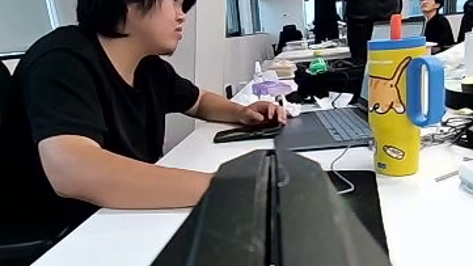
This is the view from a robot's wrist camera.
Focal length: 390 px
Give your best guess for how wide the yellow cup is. about 10.7 centimetres
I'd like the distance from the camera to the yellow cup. about 56.5 centimetres
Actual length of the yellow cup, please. about 20.3 centimetres
